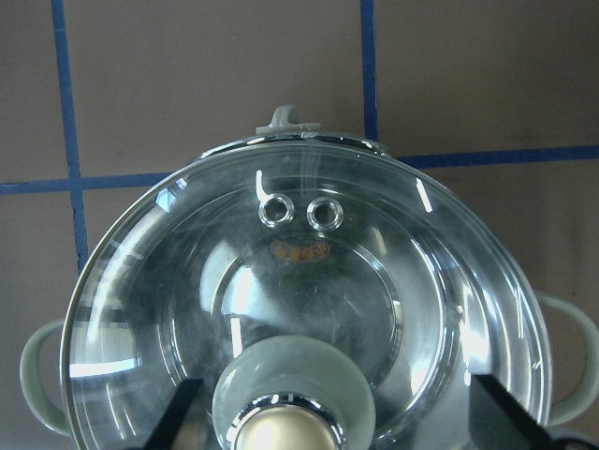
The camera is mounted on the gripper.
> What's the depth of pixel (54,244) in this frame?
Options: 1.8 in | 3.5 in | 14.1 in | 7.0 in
14.1 in
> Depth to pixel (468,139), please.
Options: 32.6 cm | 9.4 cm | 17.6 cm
32.6 cm
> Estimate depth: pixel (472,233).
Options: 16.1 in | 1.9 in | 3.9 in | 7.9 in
7.9 in
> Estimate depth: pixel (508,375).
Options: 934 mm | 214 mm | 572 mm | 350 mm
214 mm
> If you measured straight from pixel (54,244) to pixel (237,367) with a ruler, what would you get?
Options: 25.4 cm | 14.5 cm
25.4 cm
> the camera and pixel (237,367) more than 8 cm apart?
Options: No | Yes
Yes
